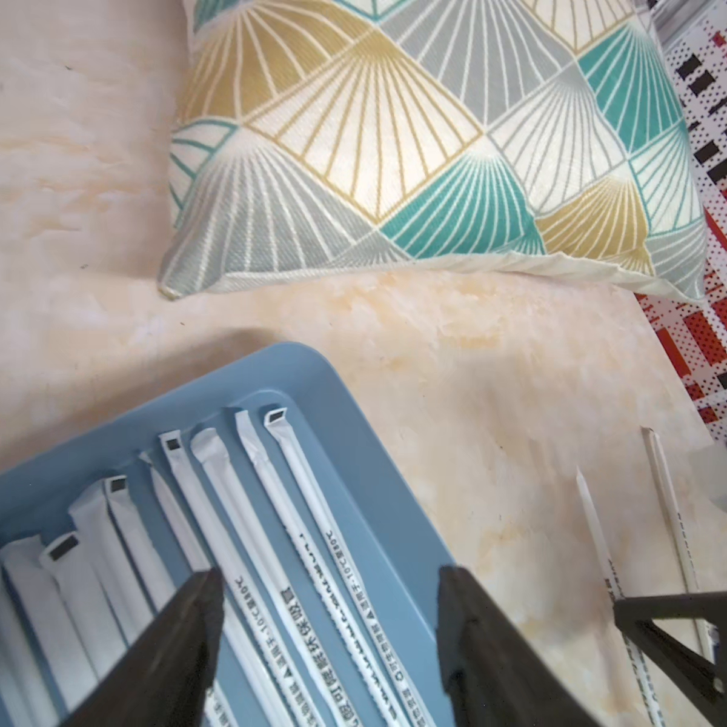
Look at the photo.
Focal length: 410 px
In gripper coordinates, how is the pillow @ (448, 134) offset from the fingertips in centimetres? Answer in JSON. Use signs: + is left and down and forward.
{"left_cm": -5.8, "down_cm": -9.0, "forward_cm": 15.7}
